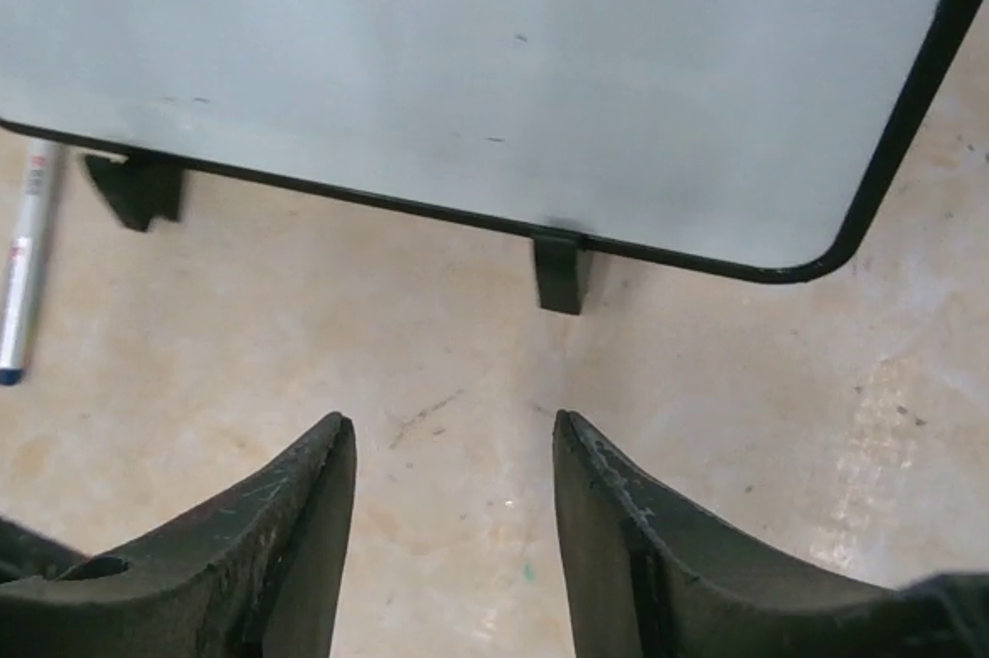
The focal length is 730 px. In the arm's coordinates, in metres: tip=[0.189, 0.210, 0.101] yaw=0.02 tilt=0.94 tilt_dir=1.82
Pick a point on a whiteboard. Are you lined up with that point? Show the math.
Whiteboard: pixel (614, 76)
Going straight down, the gripper lands at: (539, 399)
Offset right in the picture: about 0.031 m
Offset up in the picture: about 0.073 m
Picture right, in the arm's axes = (cos(yaw), sin(yaw)) = (cos(0.02), sin(0.02)) = (1.000, 0.020)
Picture up, in the arm's axes = (-sin(yaw), cos(yaw)) = (-0.020, 1.000)
Move = offset right * picture right + offset up * picture up = 0.031 * (1.000, 0.020) + 0.073 * (-0.020, 1.000) = (0.030, 0.074) m
Target = tip + move = (0.189, 0.210) + (0.030, 0.074) = (0.219, 0.284) m
Length of the move = sqrt(0.030^2 + 0.074^2) = 0.080 m
Lined up (within 0.02 m)? 0.080 >= 0.02, so no
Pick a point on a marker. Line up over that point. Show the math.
Marker: pixel (34, 194)
Going straight down, the gripper lands at: (539, 399)
Offset right in the picture: about -0.201 m
Offset up in the picture: about 0.076 m
Picture right, in the arm's axes = (cos(yaw), sin(yaw)) = (cos(0.02), sin(0.02)) = (1.000, 0.020)
Picture up, in the arm's axes = (-sin(yaw), cos(yaw)) = (-0.020, 1.000)
Move = offset right * picture right + offset up * picture up = -0.201 * (1.000, 0.020) + 0.076 * (-0.020, 1.000) = (-0.203, 0.072) m
Target = tip + move = (0.189, 0.210) + (-0.203, 0.072) = (-0.014, 0.282) m
Length of the move = sqrt((-0.203)^2 + 0.072^2) = 0.215 m
Lined up to begin with (within 0.02 m)? 0.215 >= 0.02, so no
